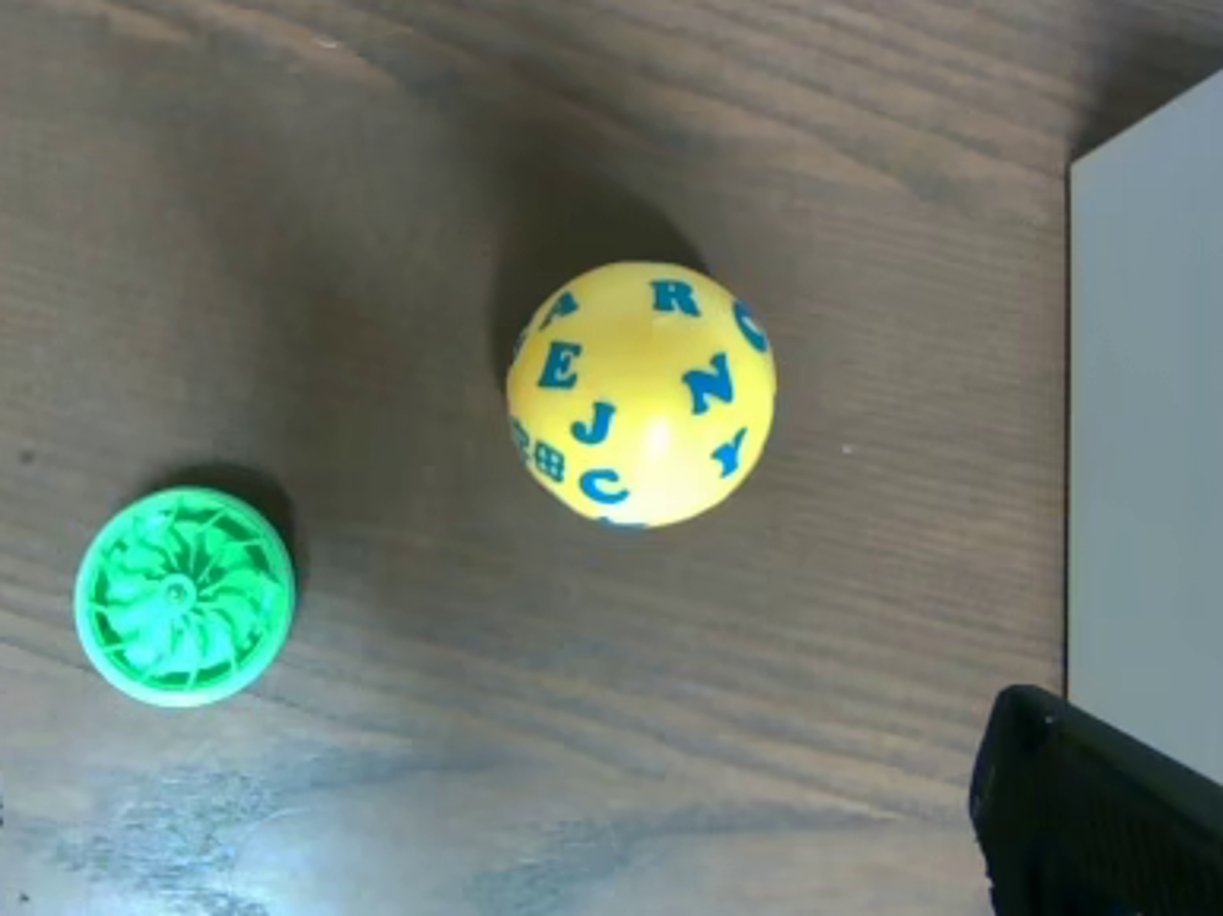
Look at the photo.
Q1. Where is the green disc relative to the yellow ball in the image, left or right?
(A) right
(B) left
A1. (B)

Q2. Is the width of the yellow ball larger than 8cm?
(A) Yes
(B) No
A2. (B)

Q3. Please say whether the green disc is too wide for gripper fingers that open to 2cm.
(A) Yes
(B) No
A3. (A)

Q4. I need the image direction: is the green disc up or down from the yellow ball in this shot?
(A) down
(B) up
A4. (A)

